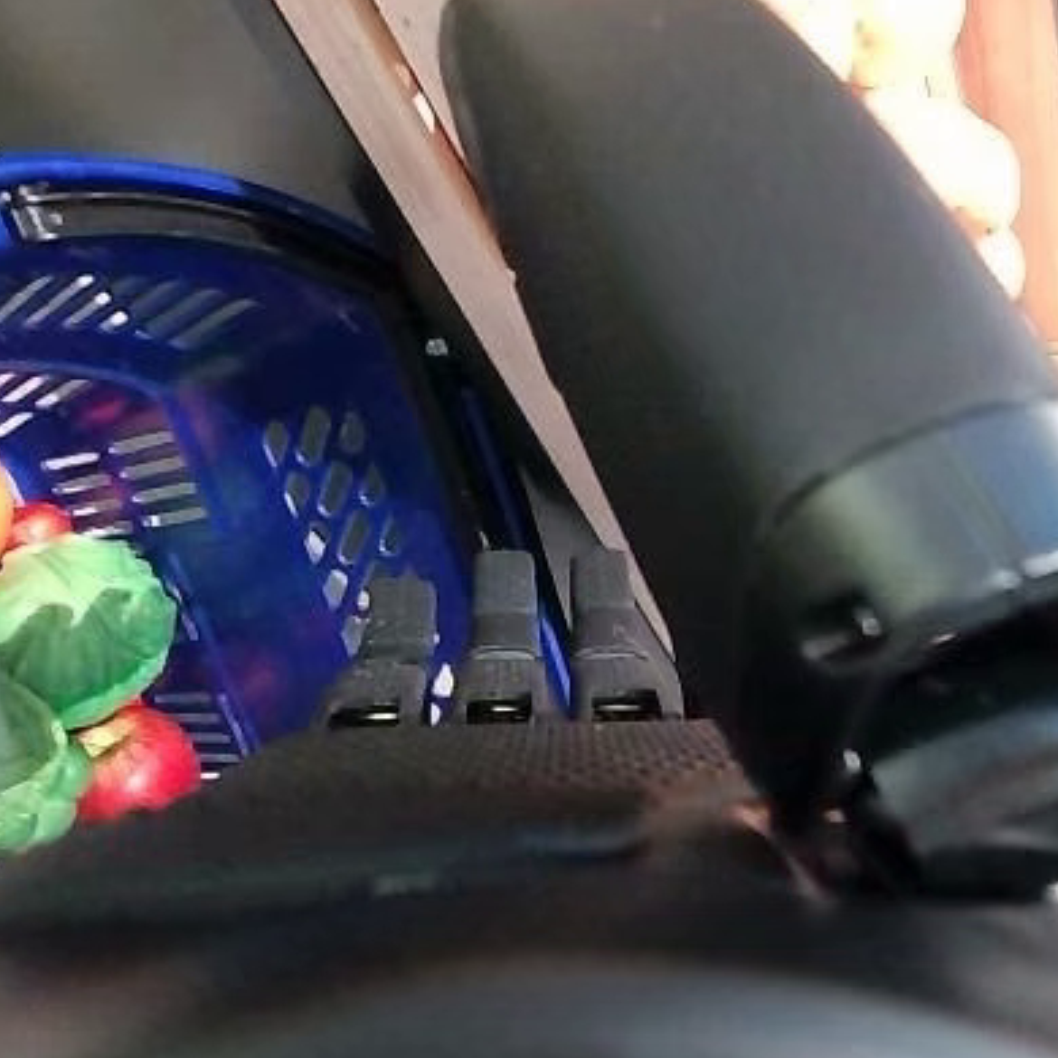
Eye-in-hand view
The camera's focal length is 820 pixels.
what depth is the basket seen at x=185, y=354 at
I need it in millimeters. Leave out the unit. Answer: 380
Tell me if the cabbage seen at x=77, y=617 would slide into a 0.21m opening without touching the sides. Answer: Yes
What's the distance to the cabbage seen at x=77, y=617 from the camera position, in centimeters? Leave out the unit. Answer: 40.6
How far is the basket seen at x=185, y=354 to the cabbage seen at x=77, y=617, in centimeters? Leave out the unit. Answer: 14.3
